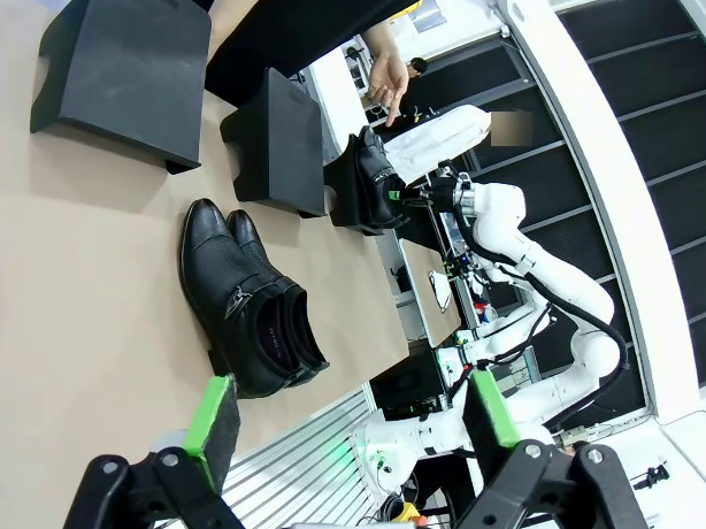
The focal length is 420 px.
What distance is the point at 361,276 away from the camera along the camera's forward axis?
3.606 ft

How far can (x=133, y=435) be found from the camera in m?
0.352

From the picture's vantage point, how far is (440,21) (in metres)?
4.039

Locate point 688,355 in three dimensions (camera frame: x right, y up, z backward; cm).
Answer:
(343.5, -92.8, -321.3)

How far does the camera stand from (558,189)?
4.115 metres

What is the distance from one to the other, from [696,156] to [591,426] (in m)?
3.103

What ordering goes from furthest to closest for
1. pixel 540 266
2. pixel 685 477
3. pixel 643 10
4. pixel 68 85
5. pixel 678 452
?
pixel 643 10 > pixel 678 452 > pixel 685 477 > pixel 540 266 > pixel 68 85

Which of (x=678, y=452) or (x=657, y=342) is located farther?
(x=657, y=342)

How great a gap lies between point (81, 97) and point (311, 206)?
0.502 metres

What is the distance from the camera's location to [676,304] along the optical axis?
330.6cm

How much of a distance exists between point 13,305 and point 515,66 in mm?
4780

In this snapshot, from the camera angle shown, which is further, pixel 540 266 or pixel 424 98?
pixel 424 98

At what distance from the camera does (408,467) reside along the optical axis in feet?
3.452

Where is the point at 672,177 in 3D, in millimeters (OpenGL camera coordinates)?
(3235, 890, -3290)

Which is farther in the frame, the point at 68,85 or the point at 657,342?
the point at 657,342

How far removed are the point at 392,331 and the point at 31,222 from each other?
3.267 ft

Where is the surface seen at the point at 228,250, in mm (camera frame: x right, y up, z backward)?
(-161, 19, -523)

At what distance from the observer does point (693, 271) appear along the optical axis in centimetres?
325.6

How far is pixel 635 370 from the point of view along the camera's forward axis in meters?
3.665

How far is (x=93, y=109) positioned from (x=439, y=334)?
2222 mm

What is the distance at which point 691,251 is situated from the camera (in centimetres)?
325.8

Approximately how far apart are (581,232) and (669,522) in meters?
3.075

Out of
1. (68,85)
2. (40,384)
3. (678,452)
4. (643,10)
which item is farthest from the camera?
(643,10)
